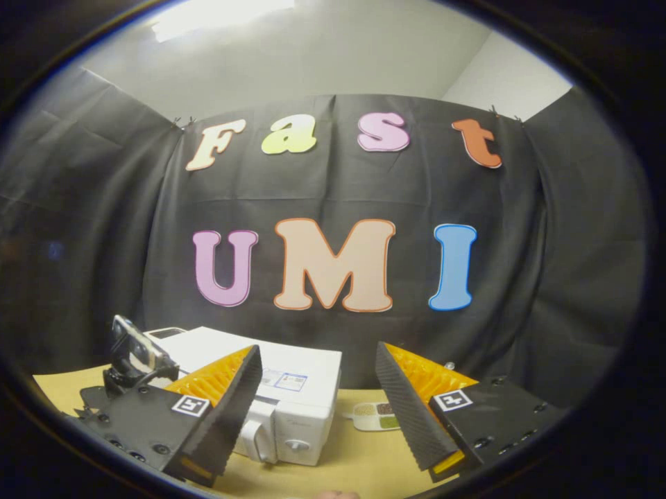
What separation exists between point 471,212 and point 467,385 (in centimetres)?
72.1

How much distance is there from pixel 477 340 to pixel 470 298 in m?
0.189

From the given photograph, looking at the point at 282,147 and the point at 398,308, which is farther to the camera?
the point at 282,147

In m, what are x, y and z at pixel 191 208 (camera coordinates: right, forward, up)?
(-0.568, 0.749, 0.194)

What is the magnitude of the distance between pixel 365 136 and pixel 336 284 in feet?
1.948

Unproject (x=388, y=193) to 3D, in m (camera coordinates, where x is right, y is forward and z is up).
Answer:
(0.179, 0.669, 0.200)

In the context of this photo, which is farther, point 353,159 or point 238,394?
point 353,159

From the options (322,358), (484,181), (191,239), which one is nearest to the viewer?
(322,358)

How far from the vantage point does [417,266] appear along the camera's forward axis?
25.17 inches

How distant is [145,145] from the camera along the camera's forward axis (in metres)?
0.672

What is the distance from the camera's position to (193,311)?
2.301 feet

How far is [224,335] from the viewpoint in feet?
1.728

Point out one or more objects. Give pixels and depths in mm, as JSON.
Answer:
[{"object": "little dish", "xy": [376, 413], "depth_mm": 462}]

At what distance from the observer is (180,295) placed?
2.337 ft

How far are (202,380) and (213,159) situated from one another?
0.973 meters

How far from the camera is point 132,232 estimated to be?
2.206ft

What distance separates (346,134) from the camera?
71.1cm

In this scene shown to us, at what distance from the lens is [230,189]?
0.738 metres
